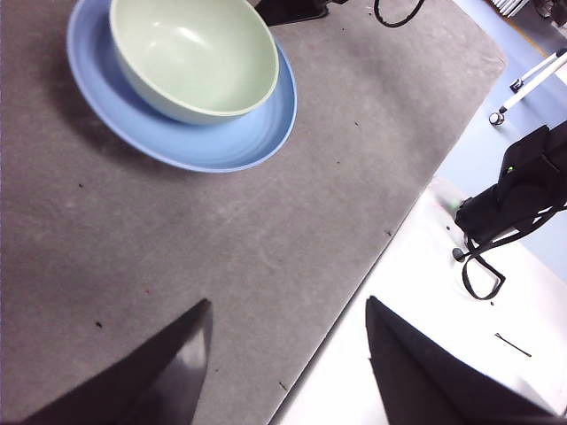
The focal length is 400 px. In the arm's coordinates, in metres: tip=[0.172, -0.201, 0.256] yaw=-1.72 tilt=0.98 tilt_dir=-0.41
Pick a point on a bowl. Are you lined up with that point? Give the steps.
Bowl: at (194, 55)
Where the gripper would land if lowered vertically: (181, 407)
Error right in the picture ≈ -0.043 m (measured parallel to the ground, though from here the point appears right of the landing spot)
Error up in the picture ≈ 0.352 m
Picture right, in the arm's axes = (cos(yaw), sin(yaw)) = (cos(-1.72), sin(-1.72)) = (-0.149, -0.989)
Picture up, in the arm's axes = (-sin(yaw), cos(yaw)) = (0.989, -0.149)
Move = error right × picture right + error up × picture up = -0.043 × (-0.149, -0.989) + 0.352 × (0.989, -0.149) = (0.355, -0.010) m
Target = tip + move = (0.172, -0.201) + (0.355, -0.010) = (0.527, -0.211) m
Distance to move = √(0.355² + (-0.010)²) = 0.355 m
Lined up (within 0.02 m)? 0.355 ≥ 0.02, so no
